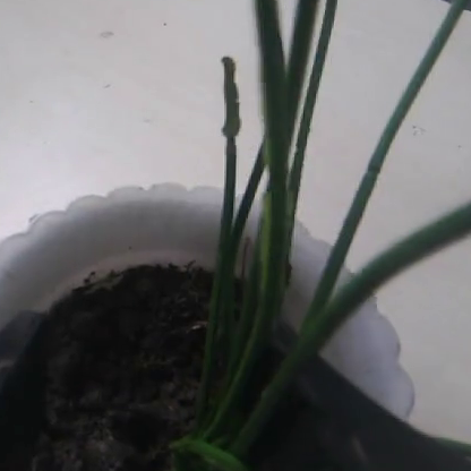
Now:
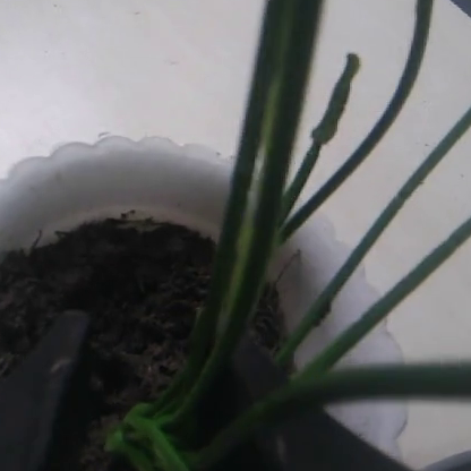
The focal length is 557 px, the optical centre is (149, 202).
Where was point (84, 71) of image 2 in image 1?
[67, 153]
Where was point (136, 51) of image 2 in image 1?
[112, 120]
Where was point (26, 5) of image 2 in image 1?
[4, 108]
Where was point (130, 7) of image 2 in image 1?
[99, 82]
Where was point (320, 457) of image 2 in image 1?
on the gripper
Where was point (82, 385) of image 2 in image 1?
on the gripper
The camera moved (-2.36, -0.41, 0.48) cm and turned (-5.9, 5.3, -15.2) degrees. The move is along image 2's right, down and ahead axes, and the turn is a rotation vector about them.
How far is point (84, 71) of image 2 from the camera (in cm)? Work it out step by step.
Match in image 1: (67, 153)
Lens distortion: small
Corrected for the turn = (67, 153) rotated by (5.9, -5.3, 15.2) degrees = (36, 66)
Disparity in x = 36 - 84 = -48 px
Pixels from centre = 36 - 149 = -113 px
Depth = (focal length · move right - pixels from centre · move ahead) / disparity = (557 · (-2.36) - (-113) · 0.48) / (-48) = (-1314.52 - (-54.24)) / (-48) = -1260.28 / (-48) = 26.3 cm
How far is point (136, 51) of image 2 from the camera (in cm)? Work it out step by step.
Match in image 1: (112, 120)
Lens distortion: small
Corrected for the turn = (112, 120) rotated by (5.9, -5.3, 15.2) degrees = (90, 46)
Disparity in x = 90 - 136 = -46 px
Pixels from centre = 90 - 149 = -59 px
Depth = (focal length · move right - pixels from centre · move ahead) / disparity = (557 · (-2.36) - (-59) · 0.48) / (-46) = (-1314.52 - (-28.32)) / (-46) = -1286.2 / (-46) = 28.0 cm
